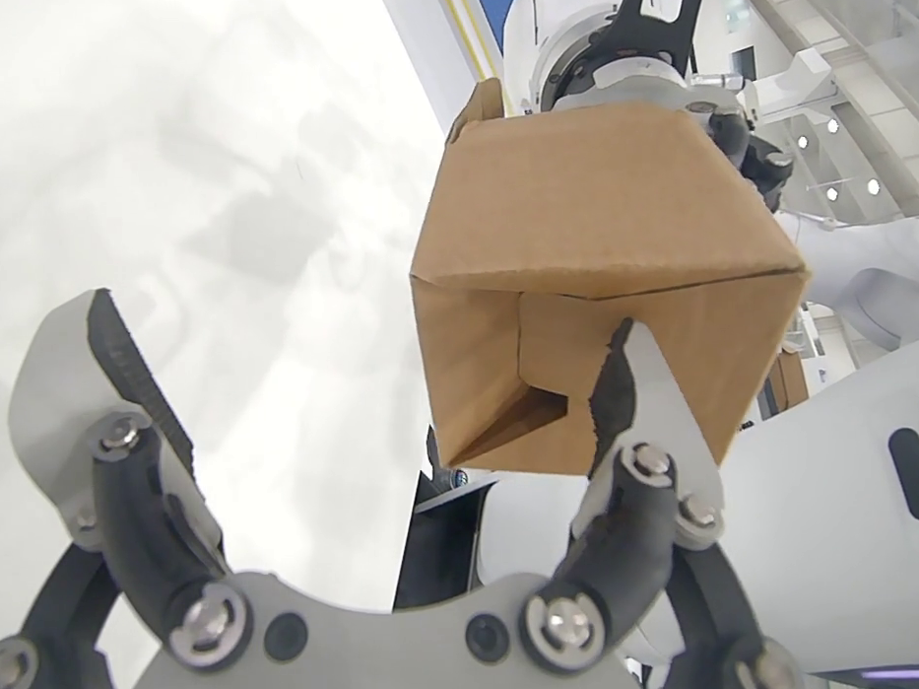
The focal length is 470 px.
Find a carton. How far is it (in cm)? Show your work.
Pixel: (580, 287)
Edges: (413, 293), (805, 284)
Size in pixels = sqrt((805 - 413)^2 + (293 - 284)^2) = 392 px
Real size: about 8.0 cm
Distance from the camera = focal length * real size / size in pixels = 470 * 8.0 / 392 = 9.6 cm
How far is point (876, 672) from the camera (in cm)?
31.2
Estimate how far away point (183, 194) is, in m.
0.299
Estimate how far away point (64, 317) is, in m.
0.090
